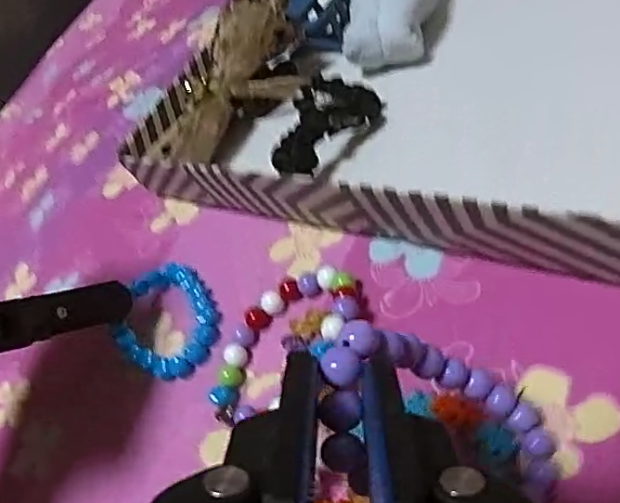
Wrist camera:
Query: how far is point (113, 335) from point (616, 345) in real life
Result: 227 mm
Query: Taking depth into account, what's the distance between point (381, 400) and point (215, 365)?
Result: 148 mm
Query: Tell me the distance from the camera to point (113, 335).
Result: 273 mm
Query: If you stretched a string from point (604, 0) straight to point (82, 220), how long would it be?
Result: 366 mm
Query: Which is the far one, point (604, 0) or point (616, 345)?
Result: Point (604, 0)
Query: Depth reading at point (381, 400)?
Result: 102 mm
